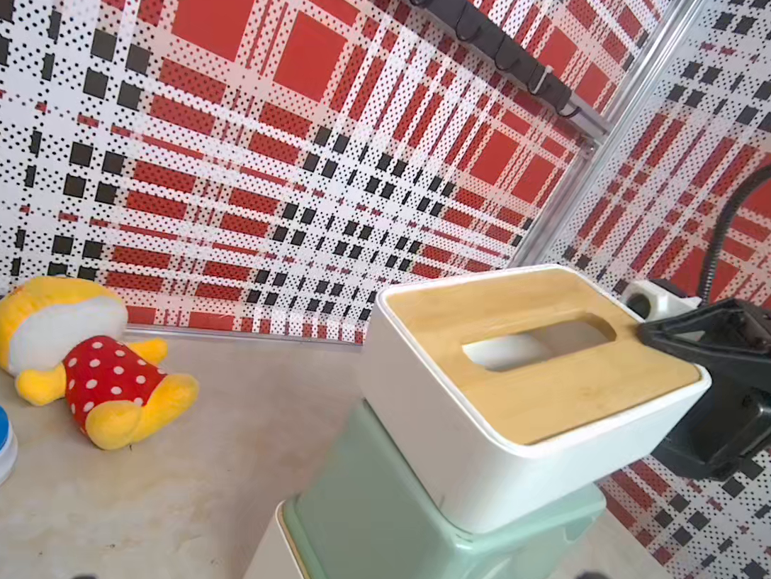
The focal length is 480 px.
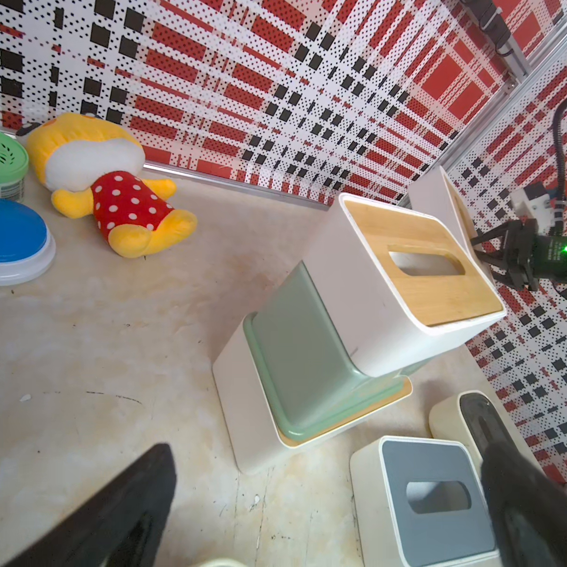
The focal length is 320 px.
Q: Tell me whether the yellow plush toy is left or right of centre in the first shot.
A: left
